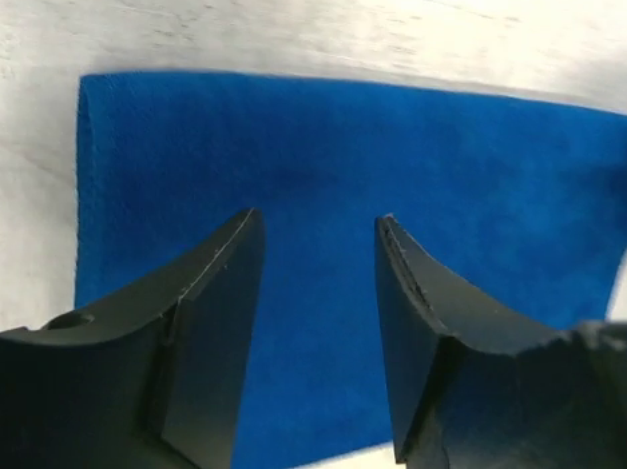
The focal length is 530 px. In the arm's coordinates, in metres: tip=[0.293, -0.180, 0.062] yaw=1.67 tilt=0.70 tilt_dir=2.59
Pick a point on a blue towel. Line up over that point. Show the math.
Blue towel: pixel (528, 195)
Where the gripper would land: (266, 177)
Error right in the image ~ 0.127 m
Error up in the image ~ -0.029 m
Image right, in the arm's axes = (cos(yaw), sin(yaw)) = (cos(1.67), sin(1.67)) = (-0.099, 0.995)
Image up, in the arm's axes = (-sin(yaw), cos(yaw)) = (-0.995, -0.099)
Move = error right * image right + error up * image up = 0.127 * (-0.099, 0.995) + (-0.029) * (-0.995, -0.099) = (0.016, 0.129) m
New position = tip + move = (0.293, -0.180) + (0.016, 0.129) = (0.309, -0.051) m
Distance to move = sqrt(0.016**2 + 0.129**2) = 0.130 m
Lined up already (within 0.02 m)? 0.130 >= 0.02, so no
